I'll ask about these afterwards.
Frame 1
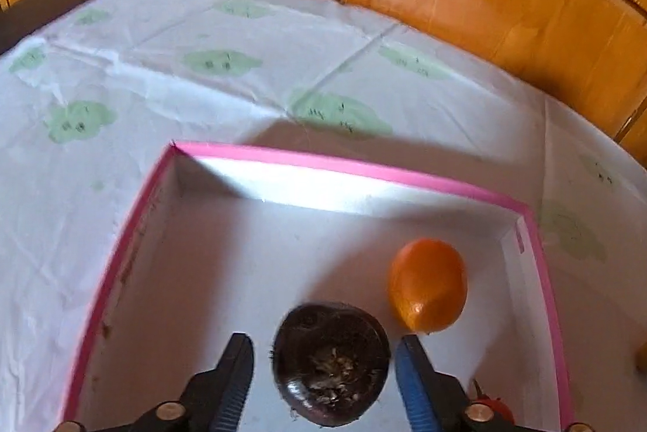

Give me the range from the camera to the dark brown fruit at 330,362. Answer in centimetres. 10.9 cm
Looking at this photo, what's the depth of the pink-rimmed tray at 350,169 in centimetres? 16.4 cm
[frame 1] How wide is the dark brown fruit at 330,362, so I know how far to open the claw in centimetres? 3.9 cm
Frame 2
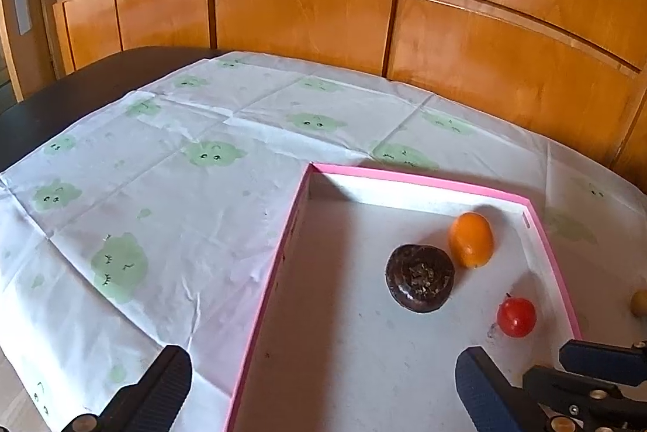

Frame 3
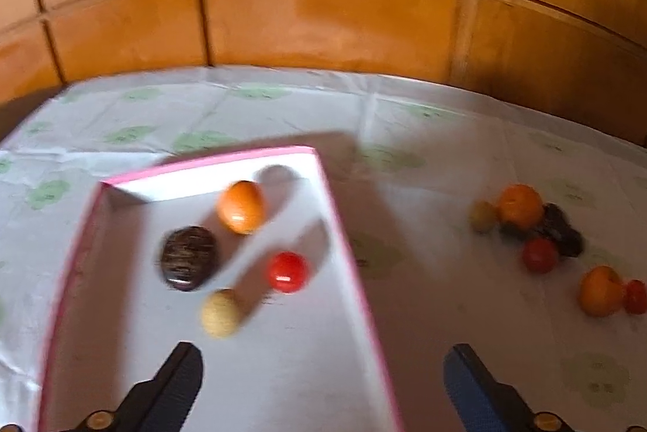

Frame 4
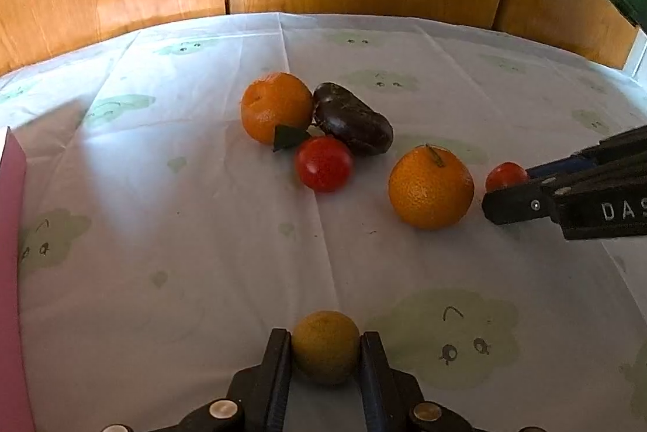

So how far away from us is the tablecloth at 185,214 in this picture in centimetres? 15.9 cm
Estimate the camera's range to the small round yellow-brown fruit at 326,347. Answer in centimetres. 10.7 cm
